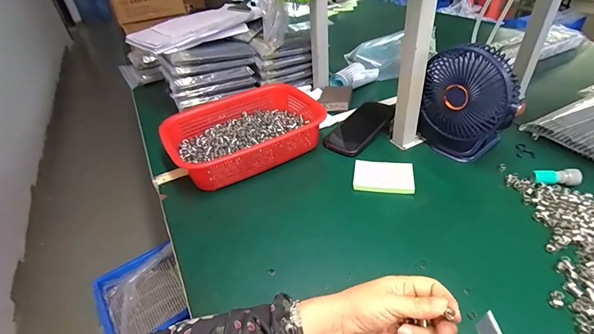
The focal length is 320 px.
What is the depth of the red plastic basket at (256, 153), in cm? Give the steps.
Endpoints: (170, 158), (324, 107)
Actual span ~ 31.5 cm
Span in the image = sqrt((324 - 170)**2 + (158 - 107)**2) = 162 px
Depth = focal length * actual span / span in the image = 320 * 31.5 / 162 = 62.2 cm
